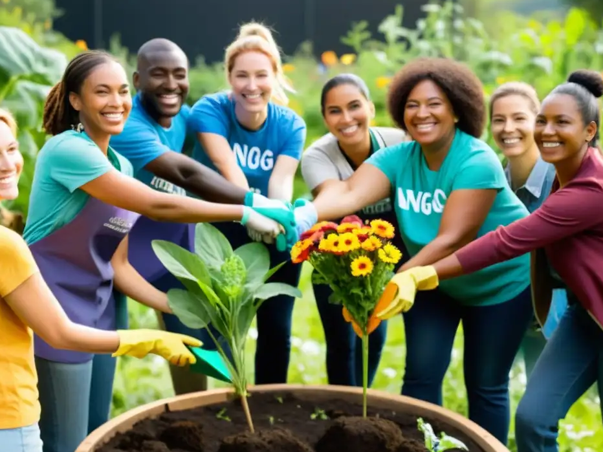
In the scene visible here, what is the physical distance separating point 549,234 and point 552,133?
27 cm

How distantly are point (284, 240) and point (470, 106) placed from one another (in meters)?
0.73

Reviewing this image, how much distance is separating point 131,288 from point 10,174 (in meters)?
0.92

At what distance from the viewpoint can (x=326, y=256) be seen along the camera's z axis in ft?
8.45

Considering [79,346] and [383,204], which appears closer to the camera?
[79,346]

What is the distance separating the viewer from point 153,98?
3090 mm

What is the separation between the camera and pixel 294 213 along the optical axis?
2.97m

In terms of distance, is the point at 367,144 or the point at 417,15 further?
the point at 417,15

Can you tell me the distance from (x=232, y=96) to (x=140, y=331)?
127 cm

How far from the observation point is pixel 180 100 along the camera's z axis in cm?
317

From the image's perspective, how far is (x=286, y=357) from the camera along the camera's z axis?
346cm

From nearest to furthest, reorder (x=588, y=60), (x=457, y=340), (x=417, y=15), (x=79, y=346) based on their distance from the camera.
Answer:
(x=79, y=346), (x=457, y=340), (x=588, y=60), (x=417, y=15)

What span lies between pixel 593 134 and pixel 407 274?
64 centimetres

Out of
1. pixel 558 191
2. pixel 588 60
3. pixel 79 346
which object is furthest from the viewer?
pixel 588 60

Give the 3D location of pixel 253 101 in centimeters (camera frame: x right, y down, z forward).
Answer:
(-17, -44, 318)

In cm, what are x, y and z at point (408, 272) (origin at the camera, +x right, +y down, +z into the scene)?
(31, 13, 260)

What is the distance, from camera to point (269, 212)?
2.92 m

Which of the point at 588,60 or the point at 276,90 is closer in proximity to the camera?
the point at 276,90

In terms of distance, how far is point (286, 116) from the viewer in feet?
10.9

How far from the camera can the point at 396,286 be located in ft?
8.36

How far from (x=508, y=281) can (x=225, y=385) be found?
1700 mm

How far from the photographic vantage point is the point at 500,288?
288cm

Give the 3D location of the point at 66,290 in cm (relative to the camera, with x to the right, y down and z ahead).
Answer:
(-67, 18, 257)
